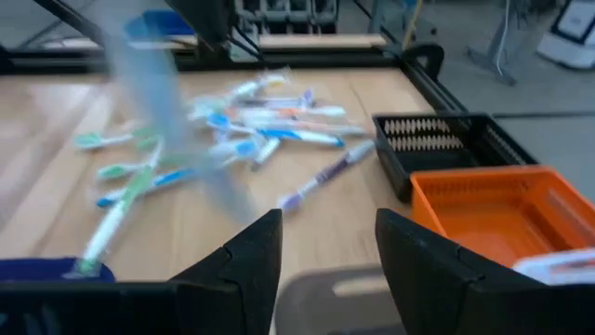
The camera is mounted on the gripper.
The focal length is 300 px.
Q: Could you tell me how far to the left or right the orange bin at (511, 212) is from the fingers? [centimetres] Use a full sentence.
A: The lateral offset of the orange bin at (511, 212) from the gripper fingertips is 21.8 centimetres to the right.
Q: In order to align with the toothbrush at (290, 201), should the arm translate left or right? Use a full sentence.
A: In this image, the toothbrush at (290, 201) sits on the gripper's left.
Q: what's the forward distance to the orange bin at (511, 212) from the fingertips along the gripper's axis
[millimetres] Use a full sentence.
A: For the fingertips to be even with the orange bin at (511, 212), the arm must advance 188 millimetres.
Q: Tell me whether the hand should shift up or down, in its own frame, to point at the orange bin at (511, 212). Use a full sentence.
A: In gripper coordinates, pointing straight at the orange bin at (511, 212) requires the gripper to move down.
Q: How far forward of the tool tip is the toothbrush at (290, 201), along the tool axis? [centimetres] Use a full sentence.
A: The gripper's remaining advance to be level with the toothbrush at (290, 201) is 19.5 centimetres.
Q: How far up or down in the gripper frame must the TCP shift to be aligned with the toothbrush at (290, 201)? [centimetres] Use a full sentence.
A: The up/down offset of the toothbrush at (290, 201) from the tool axis, in the gripper frame, is 9.1 centimetres down.
